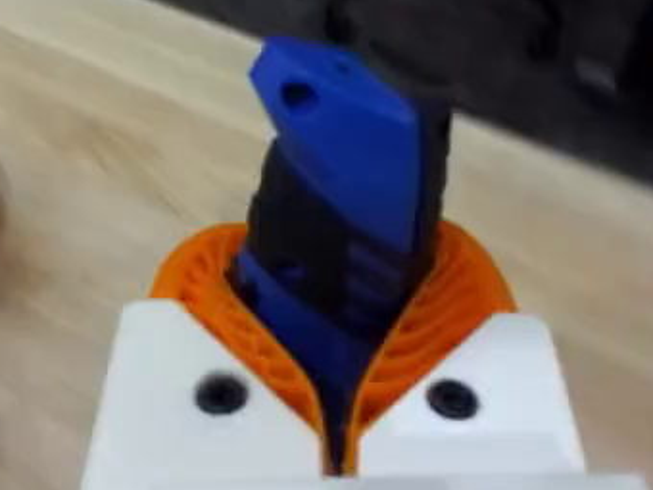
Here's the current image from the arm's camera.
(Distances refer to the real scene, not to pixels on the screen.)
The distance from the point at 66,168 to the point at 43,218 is 0.05 meters.
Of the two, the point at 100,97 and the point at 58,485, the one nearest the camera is the point at 58,485.
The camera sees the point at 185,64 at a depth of 0.68 meters.
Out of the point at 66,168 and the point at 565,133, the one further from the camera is the point at 565,133.
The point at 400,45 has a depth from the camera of 1.77 meters.
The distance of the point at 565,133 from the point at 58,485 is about 1.39 meters.
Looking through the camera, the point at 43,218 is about 0.63 meters away.
